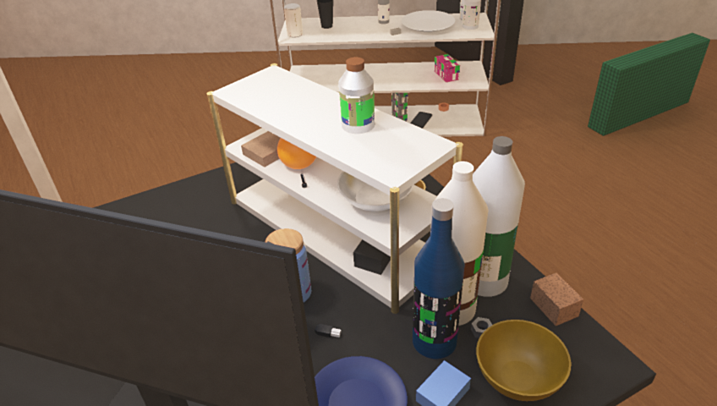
> What's the z-distance of the bottle at (357, 98) from the camera?
[A] 52 centimeters [B] 15 centimeters [C] 28 centimeters [D] 97 centimeters
D
> What's the z-distance of the point at (106, 362) from the camera?
[A] 80 centimeters [B] 14 centimeters [C] 44 centimeters [D] 25 centimeters
A
> What's the z-distance of the box at (262, 149) from the camera?
[A] 118 centimeters [B] 37 centimeters [C] 66 centimeters
A
> What's the z-distance of the bowl at (522, 359) from the camera?
[A] 96 centimeters [B] 148 centimeters [C] 230 centimeters
A
> What's the z-distance of the block at (443, 386) from the camera?
[A] 90 centimeters [B] 177 centimeters
A
> What's the z-distance of the point at (668, 205) from the camera?
[A] 219 centimeters [B] 119 centimeters
A
